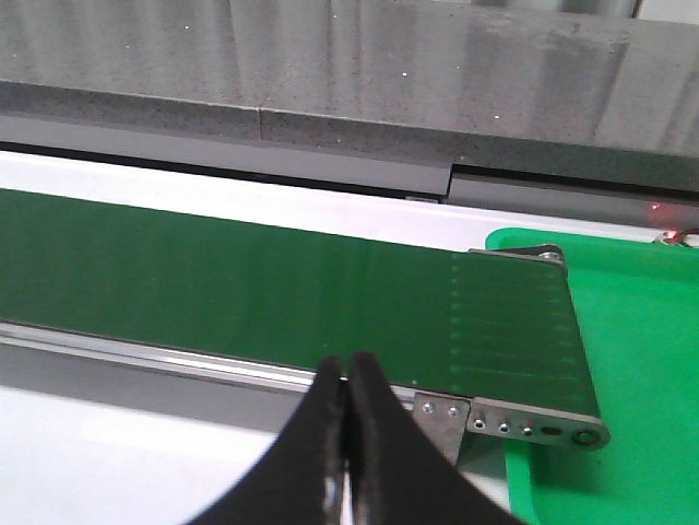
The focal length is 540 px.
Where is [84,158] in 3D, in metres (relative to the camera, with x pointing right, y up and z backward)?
(-0.330, 0.116, -0.685)

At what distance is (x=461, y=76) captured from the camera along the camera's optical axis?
71.7 centimetres

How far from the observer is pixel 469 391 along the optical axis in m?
0.33

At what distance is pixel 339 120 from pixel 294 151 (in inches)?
2.68

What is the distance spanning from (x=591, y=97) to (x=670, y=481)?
473 mm

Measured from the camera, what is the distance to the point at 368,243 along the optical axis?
0.45 m

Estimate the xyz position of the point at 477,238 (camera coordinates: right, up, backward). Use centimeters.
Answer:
(14.2, 1.2, -58.0)

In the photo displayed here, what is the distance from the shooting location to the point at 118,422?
387 millimetres

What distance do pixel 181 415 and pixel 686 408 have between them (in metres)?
0.38

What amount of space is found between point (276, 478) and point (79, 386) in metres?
0.40

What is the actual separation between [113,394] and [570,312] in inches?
13.53

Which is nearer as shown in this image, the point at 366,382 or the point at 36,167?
the point at 366,382

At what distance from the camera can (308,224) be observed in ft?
1.94

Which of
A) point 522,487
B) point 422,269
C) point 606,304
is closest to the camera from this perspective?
point 522,487

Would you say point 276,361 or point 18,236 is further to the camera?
point 18,236

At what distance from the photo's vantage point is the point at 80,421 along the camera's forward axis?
0.39 meters

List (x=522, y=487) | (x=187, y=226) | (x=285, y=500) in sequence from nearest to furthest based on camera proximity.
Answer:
(x=285, y=500) → (x=522, y=487) → (x=187, y=226)

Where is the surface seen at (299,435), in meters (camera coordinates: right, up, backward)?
(-0.007, -0.028, -0.081)

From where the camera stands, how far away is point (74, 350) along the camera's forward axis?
14.34 inches

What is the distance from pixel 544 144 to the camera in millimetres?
567

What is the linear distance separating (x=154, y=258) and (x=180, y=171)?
0.28m

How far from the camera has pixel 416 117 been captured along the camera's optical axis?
598 mm

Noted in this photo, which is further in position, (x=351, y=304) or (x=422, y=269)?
(x=422, y=269)
